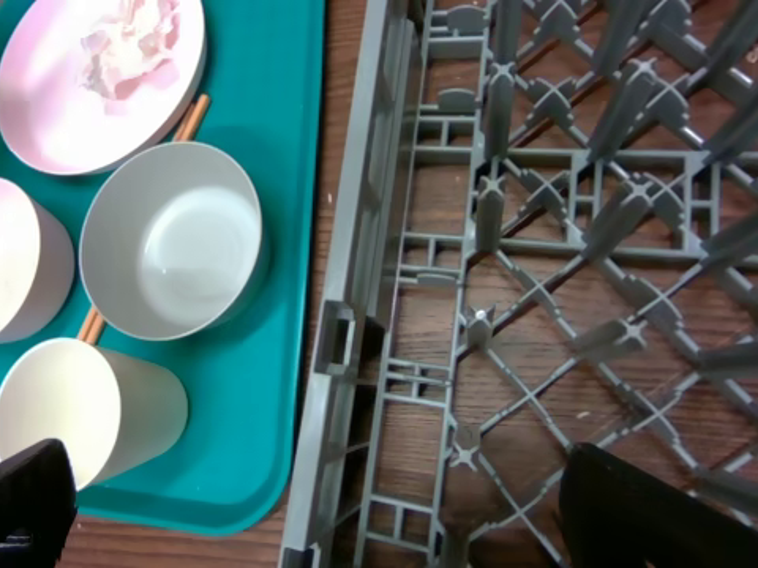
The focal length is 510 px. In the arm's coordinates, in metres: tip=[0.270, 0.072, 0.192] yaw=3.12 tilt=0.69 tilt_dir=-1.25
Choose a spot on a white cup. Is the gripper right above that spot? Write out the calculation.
White cup: at (86, 395)
Spot straight below the gripper: (413, 420)
Offset right in the picture ≈ -0.156 m
Offset up in the picture ≈ 0.013 m
Picture right, in the arm's axes = (cos(yaw), sin(yaw)) = (cos(3.12), sin(3.12)) = (-1.000, 0.022)
Picture up, in the arm's axes = (-sin(yaw), cos(yaw)) = (-0.022, -1.000)
Move = offset right × picture right + offset up × picture up = -0.156 × (-1.000, 0.022) + 0.013 × (-0.022, -1.000) = (0.156, -0.016) m
New position = tip + move = (0.270, 0.072) + (0.156, -0.016) = (0.426, 0.056) m
Distance to move = √(0.156² + (-0.016)²) = 0.157 m
Lined up (within 0.02 m)? 0.157 ≥ 0.02, so no
